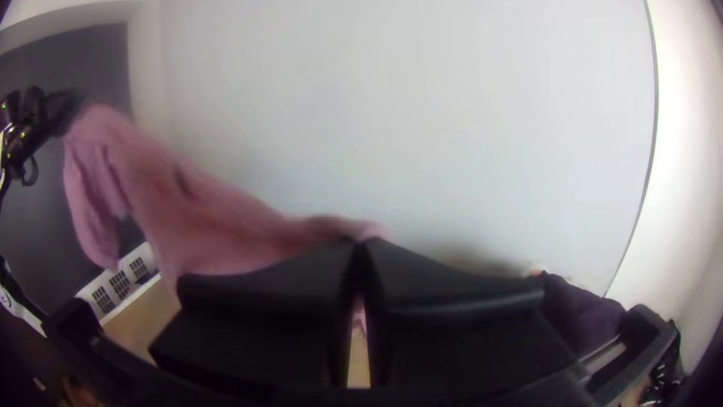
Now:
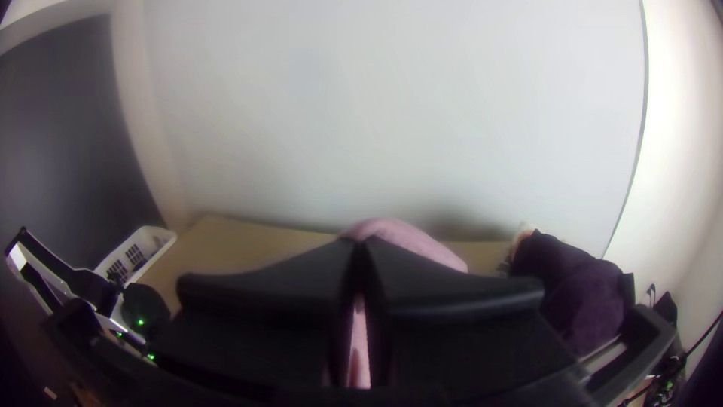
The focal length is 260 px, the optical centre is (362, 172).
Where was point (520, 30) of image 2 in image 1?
[534, 68]
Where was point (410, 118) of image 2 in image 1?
[422, 156]
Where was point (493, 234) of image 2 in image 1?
[500, 270]
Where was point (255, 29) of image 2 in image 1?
[271, 57]
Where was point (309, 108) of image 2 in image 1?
[322, 141]
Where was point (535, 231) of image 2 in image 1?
[543, 271]
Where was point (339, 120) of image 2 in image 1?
[352, 155]
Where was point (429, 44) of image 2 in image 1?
[445, 82]
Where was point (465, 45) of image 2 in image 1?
[479, 84]
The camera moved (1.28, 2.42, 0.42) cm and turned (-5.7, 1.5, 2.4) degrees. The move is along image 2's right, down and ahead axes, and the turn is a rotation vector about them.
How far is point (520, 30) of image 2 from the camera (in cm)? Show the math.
In image 1: (534, 68)
Lens distortion: too large to triangulate
Depth ≈ 44.8 cm
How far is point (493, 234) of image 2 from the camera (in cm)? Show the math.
In image 1: (500, 270)
Lens distortion: too large to triangulate
Depth ≈ 70.1 cm
